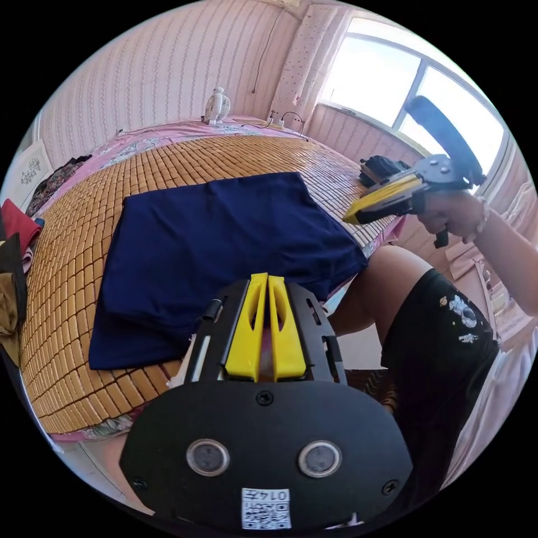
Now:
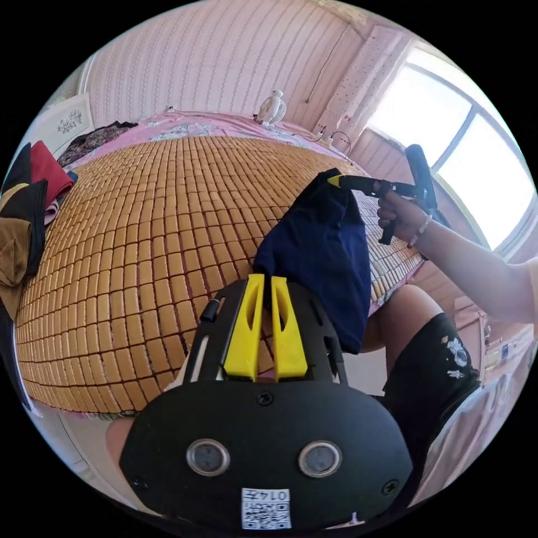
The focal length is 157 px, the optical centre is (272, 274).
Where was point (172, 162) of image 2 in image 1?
[120, 182]
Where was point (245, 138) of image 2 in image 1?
[190, 141]
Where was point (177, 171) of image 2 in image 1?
[124, 189]
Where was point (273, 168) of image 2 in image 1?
[217, 161]
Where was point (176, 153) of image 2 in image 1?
[124, 173]
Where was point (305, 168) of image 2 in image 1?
[252, 152]
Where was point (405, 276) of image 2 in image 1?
[379, 233]
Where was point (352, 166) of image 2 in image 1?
[308, 142]
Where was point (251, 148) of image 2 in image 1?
[195, 148]
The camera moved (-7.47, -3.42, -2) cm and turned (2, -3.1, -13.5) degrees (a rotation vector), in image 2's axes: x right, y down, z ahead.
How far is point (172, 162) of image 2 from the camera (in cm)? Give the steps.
Same point in image 1: (120, 182)
Lens distortion: too large to triangulate
Depth by eye: about 35.2 cm
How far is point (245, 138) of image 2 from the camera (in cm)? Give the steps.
Same point in image 1: (190, 141)
Lens distortion: too large to triangulate
Depth by eye: about 60.7 cm
